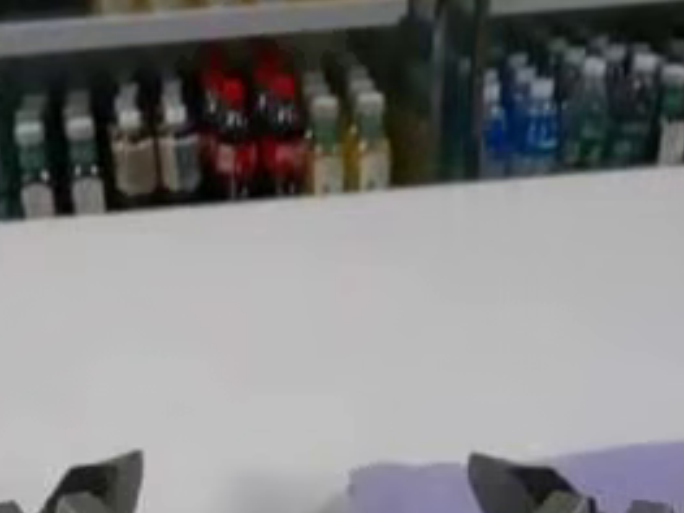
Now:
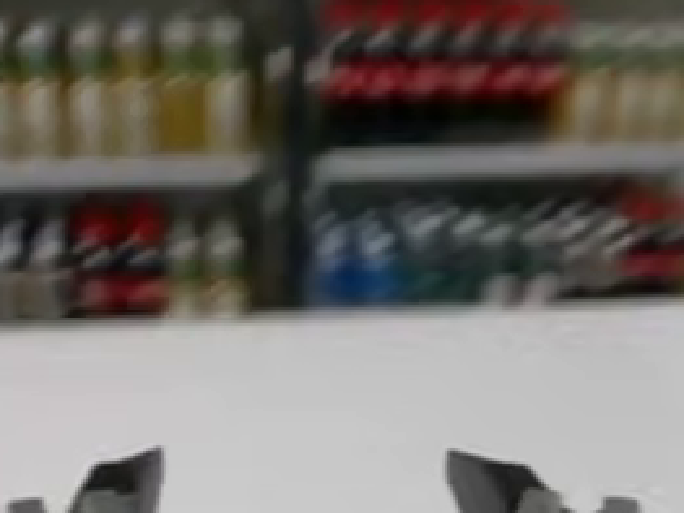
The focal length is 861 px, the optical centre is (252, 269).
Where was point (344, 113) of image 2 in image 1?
out of view
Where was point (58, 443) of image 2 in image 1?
[399, 353]
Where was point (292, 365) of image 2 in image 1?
[651, 233]
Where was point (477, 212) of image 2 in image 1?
[649, 49]
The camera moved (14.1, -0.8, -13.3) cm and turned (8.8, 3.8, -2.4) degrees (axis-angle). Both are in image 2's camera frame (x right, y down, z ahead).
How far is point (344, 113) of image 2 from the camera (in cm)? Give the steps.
Same point in image 1: out of view, so can't triangulate
Estimated depth ~ 141.3 cm
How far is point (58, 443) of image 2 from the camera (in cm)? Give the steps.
Same point in image 1: (399, 353)
Lens distortion: small
Without the rotation = (399, 353) rotated by (-8.8, -3.8, 2.4) degrees = (337, 493)
Shift in x = 337 - 58 = 279 px
Pixels from centre = 337 - 252 = 85 px
Depth = (focal length * move right - pixels from centre * move ahead) / shift = (861 * 14.1 - 85 * (-13.3)) / 279 = (12140.1 - (-1130.5)) / 279 = 13270.6 / 279 = 47.6 cm
